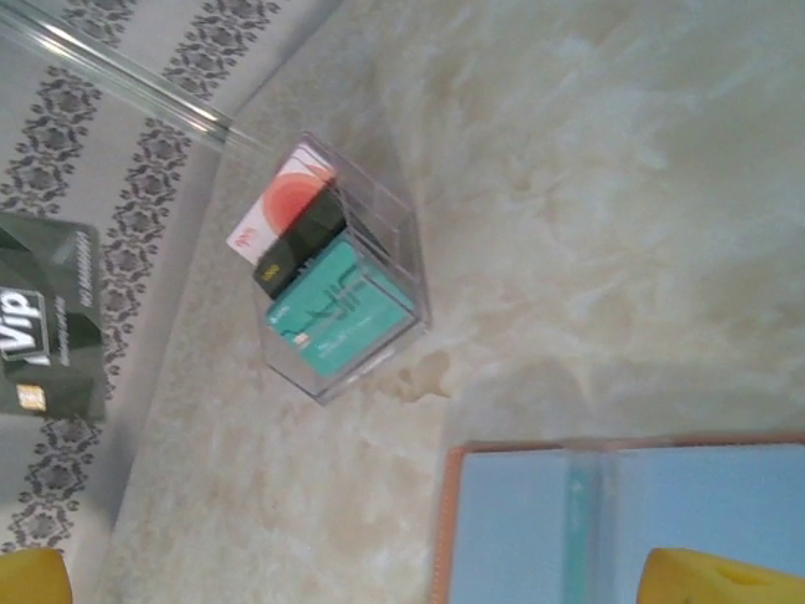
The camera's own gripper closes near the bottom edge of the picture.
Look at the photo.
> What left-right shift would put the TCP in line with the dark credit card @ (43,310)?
left 10.4 centimeters
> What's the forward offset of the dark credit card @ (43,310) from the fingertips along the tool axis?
about 11.3 centimeters
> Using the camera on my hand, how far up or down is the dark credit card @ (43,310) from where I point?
up 0.3 centimeters
